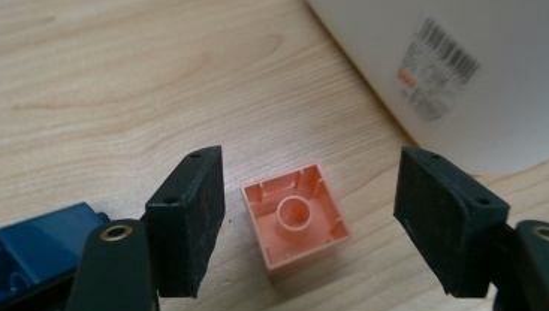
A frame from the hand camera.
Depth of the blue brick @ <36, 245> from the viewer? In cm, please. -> 10.4
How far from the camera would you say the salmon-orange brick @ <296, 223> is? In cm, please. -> 12.1
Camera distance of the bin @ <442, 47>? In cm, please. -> 10.6
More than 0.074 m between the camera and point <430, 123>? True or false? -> true
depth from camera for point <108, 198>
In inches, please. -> 5.6
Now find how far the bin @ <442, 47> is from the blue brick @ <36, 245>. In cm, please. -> 14.7
